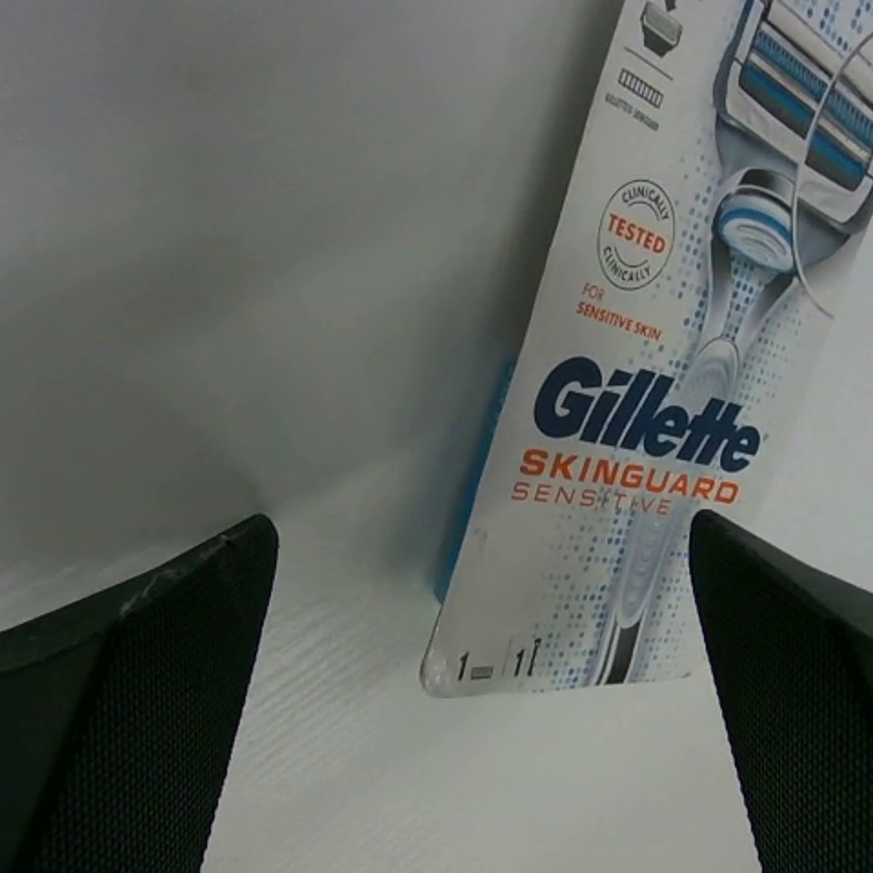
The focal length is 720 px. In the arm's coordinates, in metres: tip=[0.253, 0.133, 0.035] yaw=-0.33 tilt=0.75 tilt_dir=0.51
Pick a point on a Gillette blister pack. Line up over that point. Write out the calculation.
Gillette blister pack: pixel (750, 122)
Where the gripper would land: (412, 483)
Gap right in the picture ~ 0.079 m
Gap up in the picture ~ 0.081 m
Picture right, in the arm's axes = (cos(yaw), sin(yaw)) = (cos(-0.33), sin(-0.33)) = (0.946, -0.324)
Picture up, in the arm's axes = (-sin(yaw), cos(yaw)) = (0.324, 0.946)
Move = gap right * picture right + gap up * picture up = 0.079 * (0.946, -0.324) + 0.081 * (0.324, 0.946) = (0.101, 0.051) m
New position = tip + move = (0.253, 0.133) + (0.101, 0.051) = (0.354, 0.184) m
Length of the move = sqrt(0.101**2 + 0.051**2) = 0.113 m
Lined up before moving (within 0.02 m)? 0.113 >= 0.02, so no
